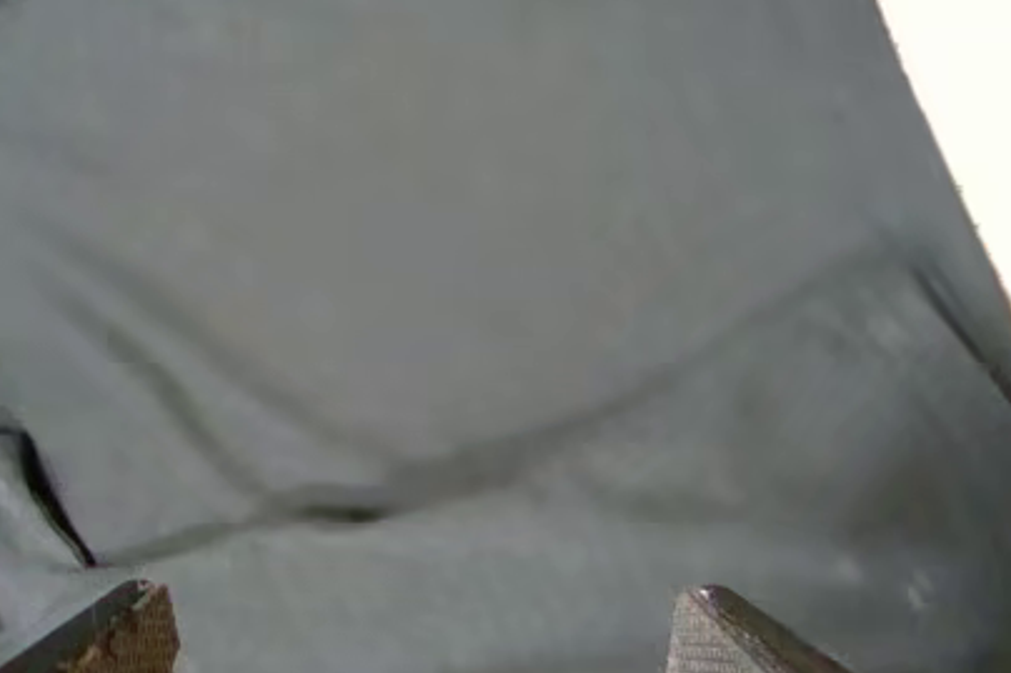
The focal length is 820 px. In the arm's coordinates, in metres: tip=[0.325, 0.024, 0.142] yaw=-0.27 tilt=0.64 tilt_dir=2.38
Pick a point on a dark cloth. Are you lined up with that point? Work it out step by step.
Dark cloth: at (396, 206)
Spot straight below the gripper: (728, 394)
Gap right in the picture: about -0.110 m
Gap up in the picture: about 0.050 m
Picture right, in the arm's axes = (cos(yaw), sin(yaw)) = (cos(-0.27), sin(-0.27)) = (0.964, -0.267)
Picture up, in the arm's axes = (-sin(yaw), cos(yaw)) = (0.267, 0.964)
Move = gap right * picture right + gap up * picture up = -0.110 * (0.964, -0.267) + 0.050 * (0.267, 0.964) = (-0.093, 0.078) m
Goal = tip + move = (0.325, 0.024) + (-0.093, 0.078) = (0.232, 0.102) m
Length of the move = sqrt((-0.093)^2 + 0.078^2) = 0.121 m
Lined up (within 0.02 m)? 0.121 >= 0.02, so no
